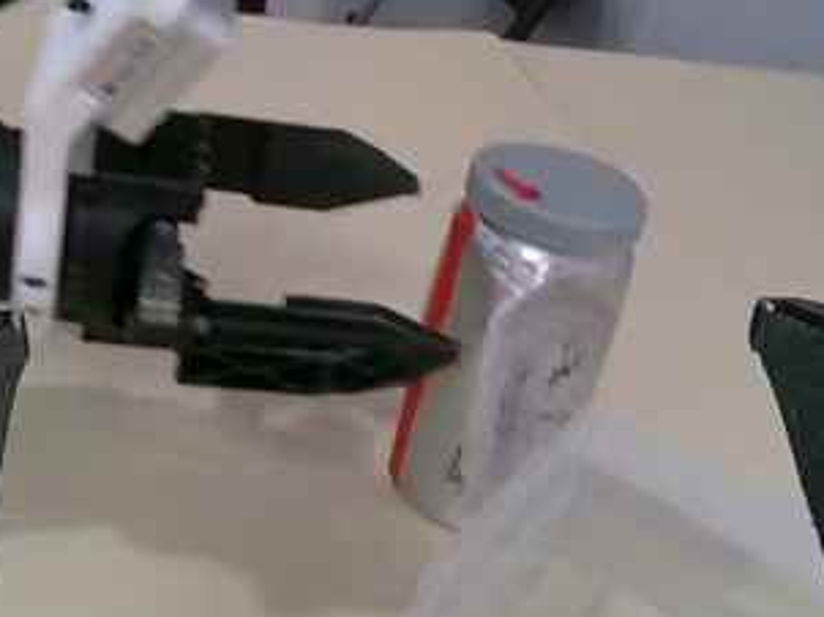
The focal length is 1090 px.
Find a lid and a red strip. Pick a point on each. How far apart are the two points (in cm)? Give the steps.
Lid: at (563, 200), depth: about 30.3 cm
Red strip: at (467, 217), depth: about 30.9 cm
Offset across the image: about 2.6 cm
Depth offset = 30.9 - 30.3 = 0.6 cm
Straight-line distance = sqrt(offset across the image^2 + depth offset^2) = sqrt(2.6^2 + 0.6^2) = 2.7 cm
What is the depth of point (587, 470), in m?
0.347
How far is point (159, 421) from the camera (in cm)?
36.3
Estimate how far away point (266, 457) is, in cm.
35.8
